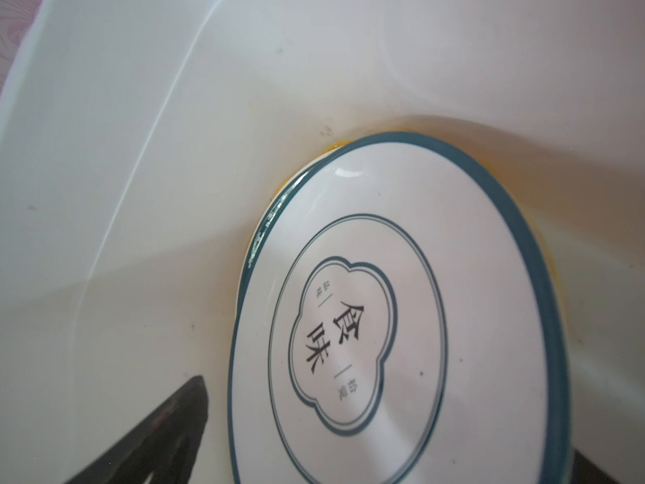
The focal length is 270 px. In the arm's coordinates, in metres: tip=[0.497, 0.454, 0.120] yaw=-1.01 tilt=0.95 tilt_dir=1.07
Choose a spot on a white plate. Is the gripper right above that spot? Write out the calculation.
White plate: pixel (368, 335)
Spot straight below the gripper: (369, 381)
Error right in the image ≈ -0.001 m
Error up in the image ≈ 0.017 m
Image right, in the arm's axes = (cos(yaw), sin(yaw)) = (cos(-1.01), sin(-1.01)) = (0.532, -0.847)
Image up, in the arm's axes = (-sin(yaw), cos(yaw)) = (0.847, 0.532)
Move = error right × image right + error up × image up = -0.001 × (0.532, -0.847) + 0.017 × (0.847, 0.532) = (0.014, 0.010) m
Goal = tip + move = (0.497, 0.454) + (0.014, 0.010) = (0.511, 0.464) m
Distance to move = √(0.014² + 0.010²) = 0.017 m
Lined up (within 0.02 m)? 0.017 < 0.02, so yes
